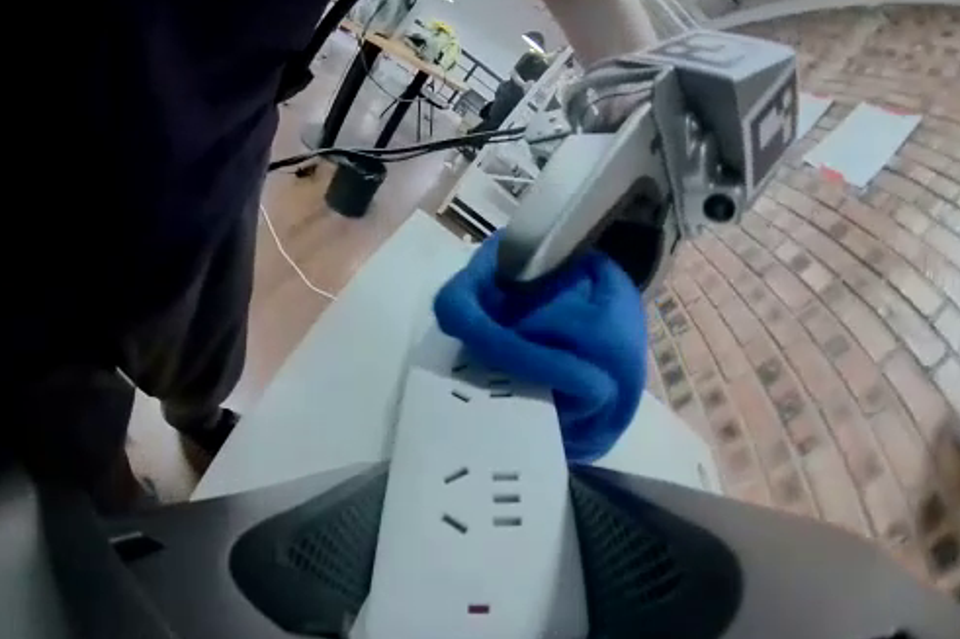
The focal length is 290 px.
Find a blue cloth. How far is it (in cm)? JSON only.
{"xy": [571, 331], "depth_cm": 10.3}
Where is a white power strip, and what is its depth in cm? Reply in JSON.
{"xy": [476, 563], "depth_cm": 6.3}
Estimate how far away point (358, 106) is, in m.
2.150
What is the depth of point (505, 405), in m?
0.105
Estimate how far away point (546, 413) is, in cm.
10.5
